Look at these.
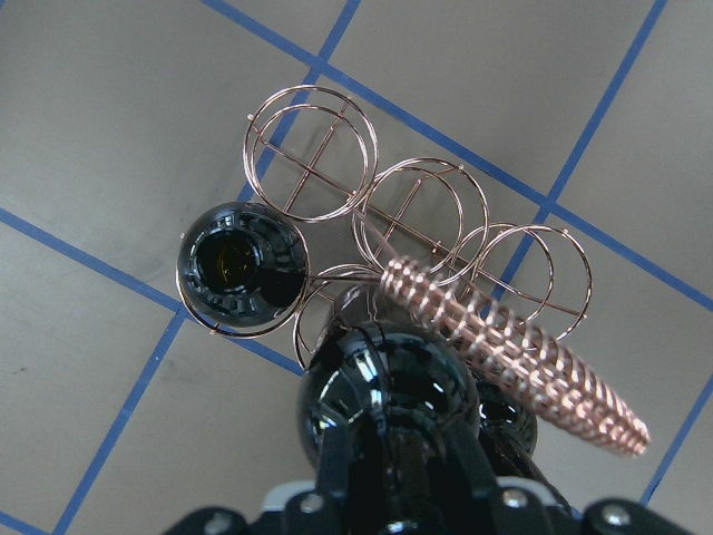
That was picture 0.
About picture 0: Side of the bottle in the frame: left.
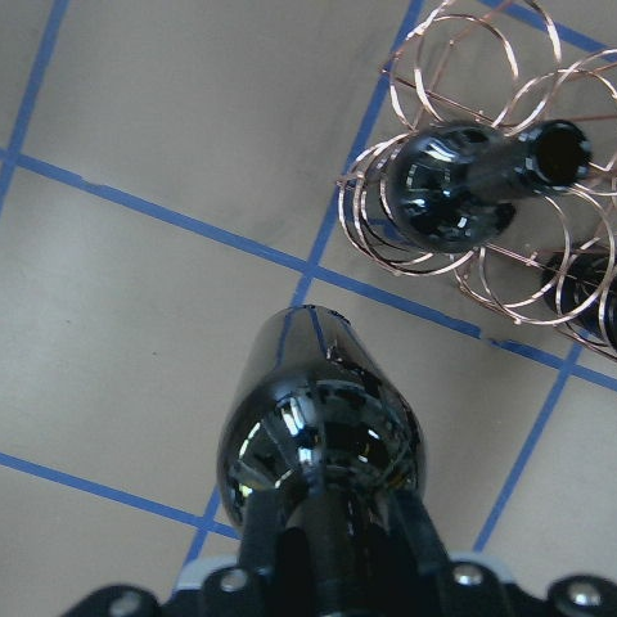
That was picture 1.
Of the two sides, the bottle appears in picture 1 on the right.
